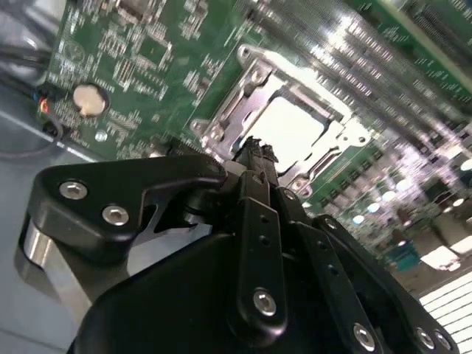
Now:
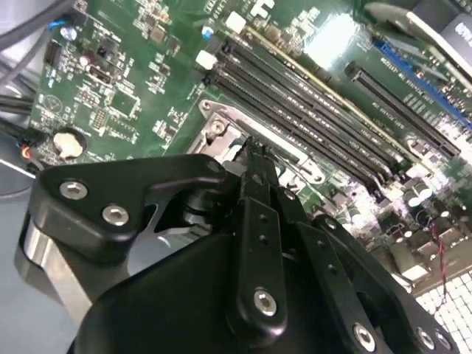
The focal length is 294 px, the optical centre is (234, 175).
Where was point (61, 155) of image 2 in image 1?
[81, 113]
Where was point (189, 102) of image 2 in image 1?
[227, 48]
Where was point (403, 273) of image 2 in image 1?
[452, 246]
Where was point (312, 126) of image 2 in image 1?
[361, 76]
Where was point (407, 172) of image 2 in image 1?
[465, 129]
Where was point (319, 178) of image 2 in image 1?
[363, 139]
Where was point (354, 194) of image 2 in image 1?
[400, 157]
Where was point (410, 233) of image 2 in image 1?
[461, 201]
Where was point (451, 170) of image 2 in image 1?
out of view
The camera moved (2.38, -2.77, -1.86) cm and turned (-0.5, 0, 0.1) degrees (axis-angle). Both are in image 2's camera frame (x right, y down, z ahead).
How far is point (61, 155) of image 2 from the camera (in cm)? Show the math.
In image 1: (81, 113)
Lens distortion: small
With the camera's turn undone = (81, 113) rotated by (0.5, 0, -0.1) degrees = (81, 111)
Disparity in y = 111 - 155 = -44 px
Pixels from centre = 111 - 175 = -64 px
Depth = (focal length * move down - pixels from centre * move ahead) / disparity = (294 * (-2.77) - (-64) * (-1.86)) / (-44) = (-814.38 - 119.04) / (-44) = -933.42 / (-44) = 21.2 cm
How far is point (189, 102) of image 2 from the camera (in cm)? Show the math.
In image 1: (227, 48)
Lens distortion: small
With the camera's turn undone = (227, 48) rotated by (0.5, 0, -0.1) degrees = (227, 45)
Disparity in y = 45 - 102 = -57 px
Pixels from centre = 45 - 175 = -130 px
Depth = (focal length * move down - pixels from centre * move ahead) / disparity = (294 * (-2.77) - (-130) * (-1.86)) / (-57) = (-814.38 - 241.8) / (-57) = -1056.18 / (-57) = 18.5 cm
